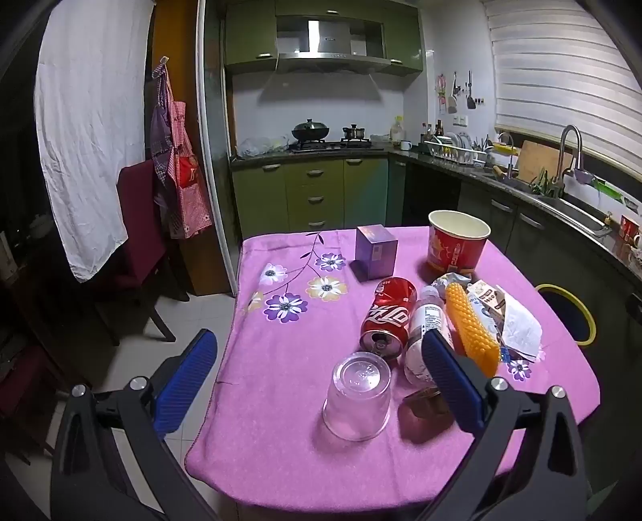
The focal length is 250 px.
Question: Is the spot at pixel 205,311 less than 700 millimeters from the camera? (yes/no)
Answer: no

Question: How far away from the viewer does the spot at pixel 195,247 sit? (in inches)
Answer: 55.0 inches

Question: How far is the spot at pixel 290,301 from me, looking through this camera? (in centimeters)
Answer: 41.5 centimeters

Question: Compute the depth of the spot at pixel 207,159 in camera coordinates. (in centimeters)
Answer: 111.4 centimeters

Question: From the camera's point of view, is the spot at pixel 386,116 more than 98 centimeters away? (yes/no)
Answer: yes

